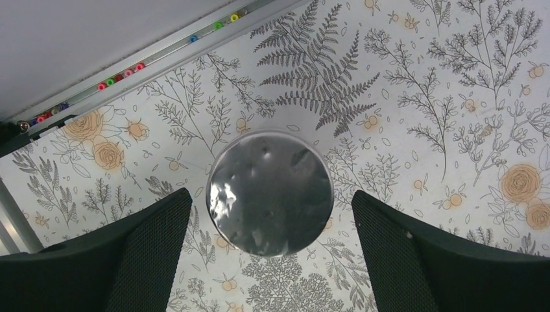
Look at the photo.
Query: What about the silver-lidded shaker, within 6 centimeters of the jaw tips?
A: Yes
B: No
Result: A
